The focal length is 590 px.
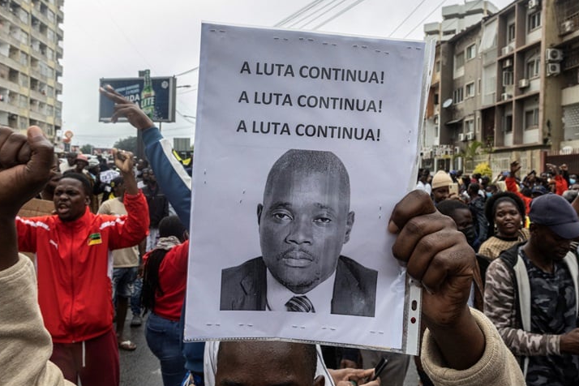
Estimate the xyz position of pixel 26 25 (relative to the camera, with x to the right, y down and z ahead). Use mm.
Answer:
(-29676, -18940, 66896)

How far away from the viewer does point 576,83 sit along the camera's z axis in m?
27.3

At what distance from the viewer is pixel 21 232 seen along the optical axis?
3.75 m

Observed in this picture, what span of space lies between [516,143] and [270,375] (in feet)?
107

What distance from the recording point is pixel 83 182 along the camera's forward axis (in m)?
4.06

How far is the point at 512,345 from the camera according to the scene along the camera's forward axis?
2.97 metres

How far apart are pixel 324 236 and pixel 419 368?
12.1ft

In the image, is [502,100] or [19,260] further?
[502,100]

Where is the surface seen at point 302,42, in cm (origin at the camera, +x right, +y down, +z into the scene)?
(3, -34, 130)

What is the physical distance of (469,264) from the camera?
1200 mm

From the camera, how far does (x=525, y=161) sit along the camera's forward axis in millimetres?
29796

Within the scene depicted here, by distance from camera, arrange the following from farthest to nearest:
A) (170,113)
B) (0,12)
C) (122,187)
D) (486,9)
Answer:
(0,12), (486,9), (170,113), (122,187)

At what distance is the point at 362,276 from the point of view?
4.37 feet

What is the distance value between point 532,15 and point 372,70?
32938 millimetres

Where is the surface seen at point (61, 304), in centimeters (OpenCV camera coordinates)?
(-143, 70, 374)

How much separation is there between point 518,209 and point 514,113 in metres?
28.9

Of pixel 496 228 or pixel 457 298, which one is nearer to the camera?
pixel 457 298

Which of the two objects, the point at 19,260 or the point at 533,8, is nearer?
the point at 19,260

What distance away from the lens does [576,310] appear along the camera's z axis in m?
3.11

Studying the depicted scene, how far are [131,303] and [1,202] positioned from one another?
5483 millimetres

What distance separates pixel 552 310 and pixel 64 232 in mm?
2974

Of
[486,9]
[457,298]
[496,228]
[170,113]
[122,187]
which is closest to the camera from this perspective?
[457,298]

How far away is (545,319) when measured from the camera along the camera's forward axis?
3.03 meters
